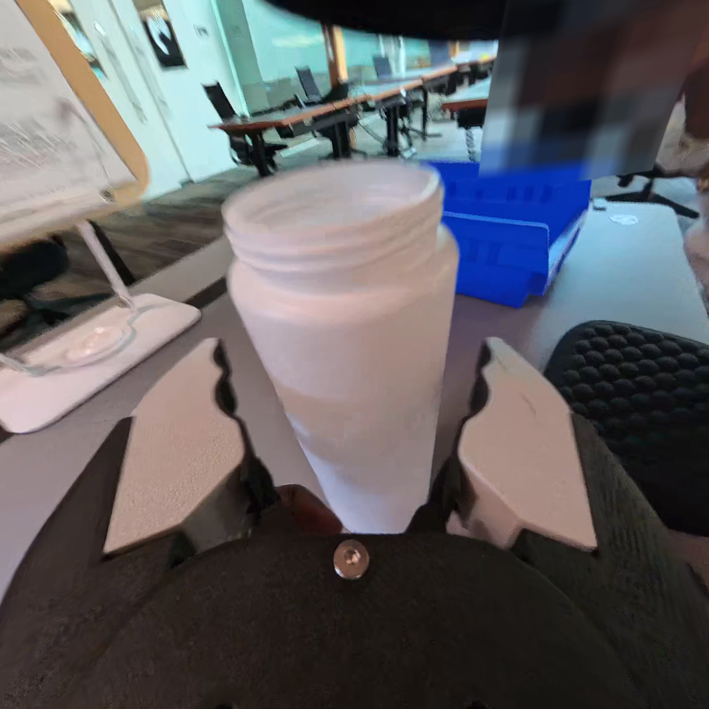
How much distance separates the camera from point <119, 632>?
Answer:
Roughly 4.2 cm from the viewpoint.
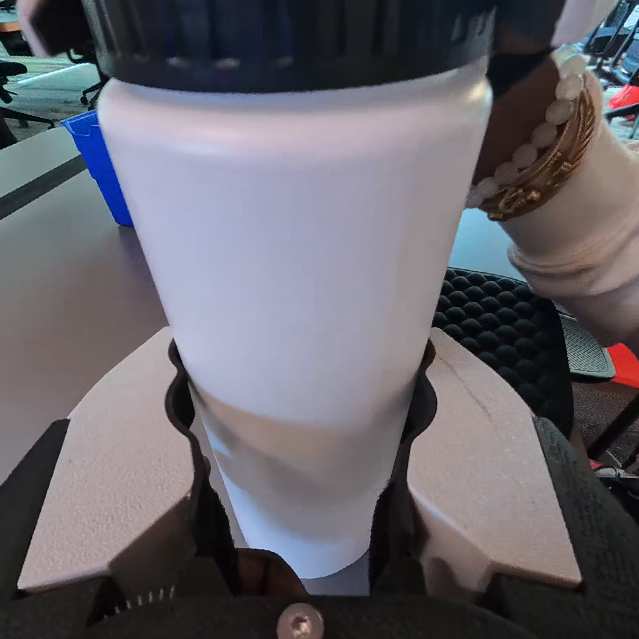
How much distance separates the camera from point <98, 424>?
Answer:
Roughly 8.2 cm from the viewpoint.
